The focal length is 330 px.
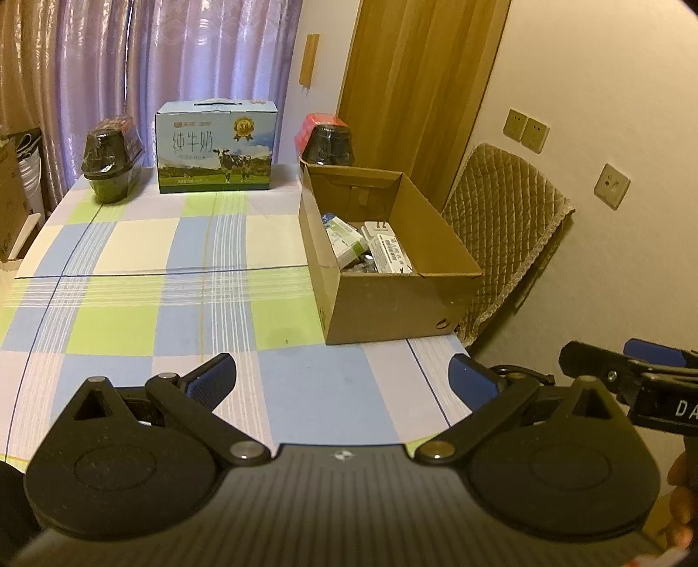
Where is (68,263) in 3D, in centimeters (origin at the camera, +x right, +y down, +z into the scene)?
(-52.8, -2.8, 45.8)

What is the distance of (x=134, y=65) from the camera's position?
106.0 centimetres

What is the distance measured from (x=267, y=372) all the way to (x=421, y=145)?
91.2 centimetres

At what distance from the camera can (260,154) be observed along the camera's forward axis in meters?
0.703

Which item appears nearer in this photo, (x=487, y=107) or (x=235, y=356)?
(x=235, y=356)

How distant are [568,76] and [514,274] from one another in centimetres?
61.9

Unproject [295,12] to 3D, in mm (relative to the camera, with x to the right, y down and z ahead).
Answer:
(-232, -1281, 1178)

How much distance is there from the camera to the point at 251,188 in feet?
2.480

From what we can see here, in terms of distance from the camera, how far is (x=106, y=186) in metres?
0.572

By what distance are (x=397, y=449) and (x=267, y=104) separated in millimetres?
788

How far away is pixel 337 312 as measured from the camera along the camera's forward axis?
414 millimetres

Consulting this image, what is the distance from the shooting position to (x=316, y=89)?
1017mm

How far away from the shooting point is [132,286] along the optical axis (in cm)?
46.4

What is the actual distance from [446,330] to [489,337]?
2.163 feet

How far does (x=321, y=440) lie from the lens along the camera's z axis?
349 mm

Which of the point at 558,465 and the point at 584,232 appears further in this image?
the point at 584,232

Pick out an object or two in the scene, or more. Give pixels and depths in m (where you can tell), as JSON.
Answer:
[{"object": "green-and-white packet", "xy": [347, 240], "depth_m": 0.527}, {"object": "checked tablecloth", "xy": [175, 305], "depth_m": 0.457}, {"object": "white plug adapter", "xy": [376, 229]}, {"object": "open cardboard box", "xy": [393, 301], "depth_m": 0.424}, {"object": "blue milk carton case", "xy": [217, 147], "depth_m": 0.656}, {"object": "padded chair", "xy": [502, 236], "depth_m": 0.883}]

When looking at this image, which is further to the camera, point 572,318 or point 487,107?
point 487,107
